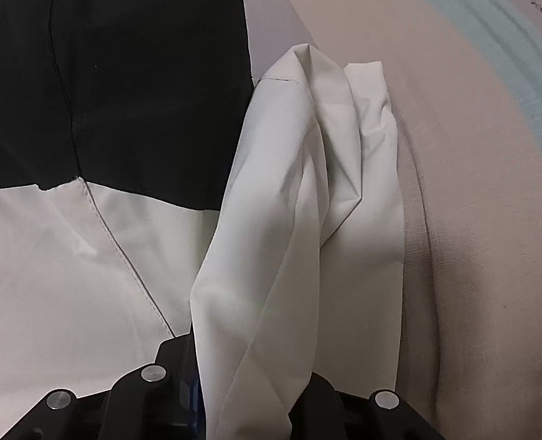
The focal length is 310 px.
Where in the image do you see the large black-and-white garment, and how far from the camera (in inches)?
(x=35, y=241), 5.6 in

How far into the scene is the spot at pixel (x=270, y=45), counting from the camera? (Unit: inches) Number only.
10.1

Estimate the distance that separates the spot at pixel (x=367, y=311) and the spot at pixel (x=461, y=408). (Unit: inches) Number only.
2.9

